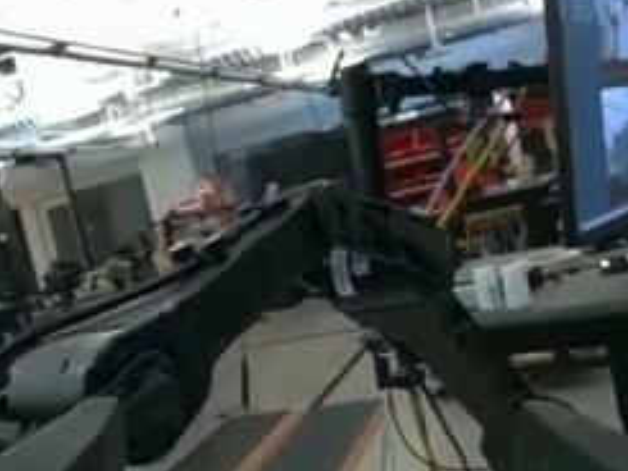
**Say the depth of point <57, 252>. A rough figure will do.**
approx. 4840 millimetres

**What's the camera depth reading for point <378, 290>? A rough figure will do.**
approx. 519 millimetres

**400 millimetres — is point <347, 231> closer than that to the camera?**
no

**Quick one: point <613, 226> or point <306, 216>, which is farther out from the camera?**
point <613, 226>

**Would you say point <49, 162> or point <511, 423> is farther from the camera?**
point <49, 162>

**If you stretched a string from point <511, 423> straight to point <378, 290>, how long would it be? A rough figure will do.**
approx. 197 millimetres

